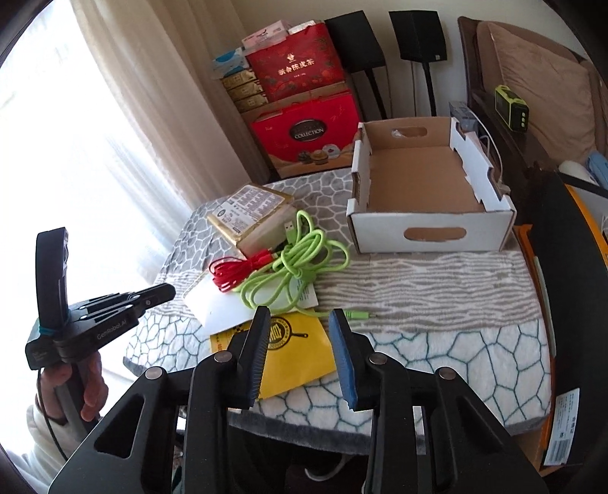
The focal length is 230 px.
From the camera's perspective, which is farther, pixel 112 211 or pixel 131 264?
pixel 131 264

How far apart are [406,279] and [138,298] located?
0.276 metres

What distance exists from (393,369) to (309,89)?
30.83 inches

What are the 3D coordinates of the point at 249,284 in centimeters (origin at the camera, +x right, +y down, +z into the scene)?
(-5.5, 3.6, 26.1)

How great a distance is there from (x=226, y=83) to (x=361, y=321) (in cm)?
84.9

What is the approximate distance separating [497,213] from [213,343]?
33.0cm

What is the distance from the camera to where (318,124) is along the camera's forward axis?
0.625m

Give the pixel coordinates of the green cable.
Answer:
(300, 262)

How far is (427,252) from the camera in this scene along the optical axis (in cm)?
23.6

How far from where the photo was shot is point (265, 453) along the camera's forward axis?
161 millimetres

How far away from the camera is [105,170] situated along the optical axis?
1.330ft

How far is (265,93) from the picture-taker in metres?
0.660

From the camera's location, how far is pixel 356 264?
26.4cm

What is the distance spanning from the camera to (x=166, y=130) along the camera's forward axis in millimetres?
468

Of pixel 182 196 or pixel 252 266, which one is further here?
pixel 182 196

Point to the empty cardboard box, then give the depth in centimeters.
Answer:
(429, 232), 21.1 centimeters

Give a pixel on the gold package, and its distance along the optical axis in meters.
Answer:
(251, 217), 0.302 meters

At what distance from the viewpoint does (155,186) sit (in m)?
0.499

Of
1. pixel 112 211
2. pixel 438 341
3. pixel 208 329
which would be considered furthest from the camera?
pixel 112 211

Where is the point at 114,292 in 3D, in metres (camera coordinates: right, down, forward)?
(-0.528, 0.113, 0.515)
